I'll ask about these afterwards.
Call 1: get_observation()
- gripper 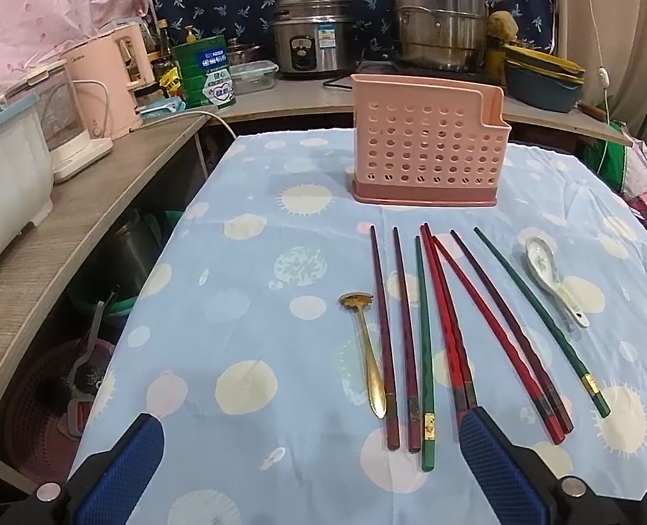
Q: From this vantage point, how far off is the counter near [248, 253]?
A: About 359 millimetres.
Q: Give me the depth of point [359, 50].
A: The depth is 1165 millimetres.
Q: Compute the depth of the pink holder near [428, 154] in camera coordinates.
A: 382 millimetres, roughly.
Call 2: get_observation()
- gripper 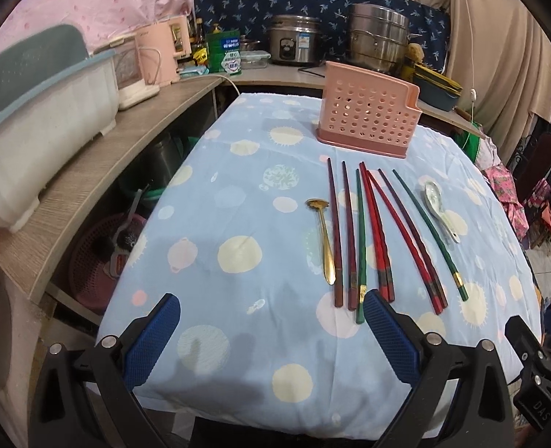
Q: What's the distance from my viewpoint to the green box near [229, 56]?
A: It's about 611 millimetres away.
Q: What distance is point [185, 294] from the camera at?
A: Its depth is about 196 millimetres.
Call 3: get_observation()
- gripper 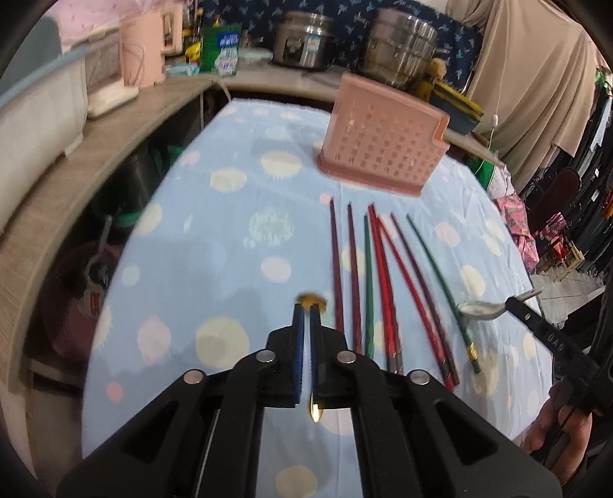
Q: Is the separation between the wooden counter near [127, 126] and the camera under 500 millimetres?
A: yes
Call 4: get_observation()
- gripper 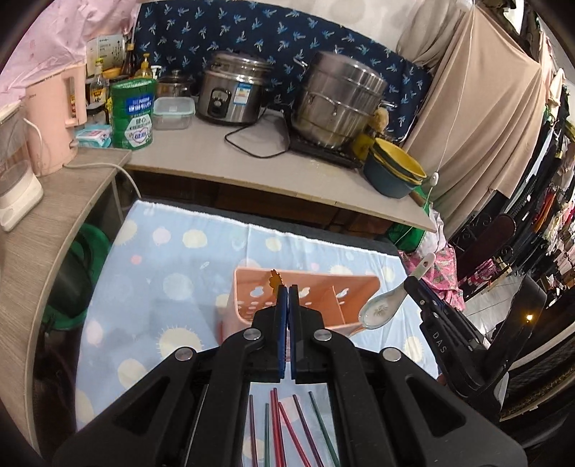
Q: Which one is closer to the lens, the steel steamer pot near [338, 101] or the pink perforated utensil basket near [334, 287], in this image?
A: The closer one is the pink perforated utensil basket.
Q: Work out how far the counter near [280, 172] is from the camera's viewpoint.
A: 591 millimetres.
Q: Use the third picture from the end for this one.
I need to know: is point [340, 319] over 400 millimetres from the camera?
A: no
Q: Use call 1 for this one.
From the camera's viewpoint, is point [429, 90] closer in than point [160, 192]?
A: yes
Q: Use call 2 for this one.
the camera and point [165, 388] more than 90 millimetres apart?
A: yes
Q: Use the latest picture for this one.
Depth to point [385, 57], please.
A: It's about 708 millimetres away.
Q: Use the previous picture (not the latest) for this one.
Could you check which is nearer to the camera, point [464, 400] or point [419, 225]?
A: Point [464, 400], it seems.
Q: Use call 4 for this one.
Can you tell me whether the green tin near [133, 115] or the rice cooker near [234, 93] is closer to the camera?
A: Going with the green tin.
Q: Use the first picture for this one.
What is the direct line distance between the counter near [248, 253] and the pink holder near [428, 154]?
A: 224 millimetres
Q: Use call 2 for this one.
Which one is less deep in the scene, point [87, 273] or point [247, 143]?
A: Looks like point [247, 143].
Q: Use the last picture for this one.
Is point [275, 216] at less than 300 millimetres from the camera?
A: no
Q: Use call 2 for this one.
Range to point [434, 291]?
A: I'd estimate 197 millimetres.
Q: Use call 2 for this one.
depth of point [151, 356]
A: Maybe 72 millimetres.
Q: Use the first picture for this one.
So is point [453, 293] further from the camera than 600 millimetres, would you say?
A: no
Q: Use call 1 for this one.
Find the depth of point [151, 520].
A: Looks like 165 millimetres.
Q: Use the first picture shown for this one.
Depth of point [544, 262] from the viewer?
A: Somewhere near 328 millimetres.
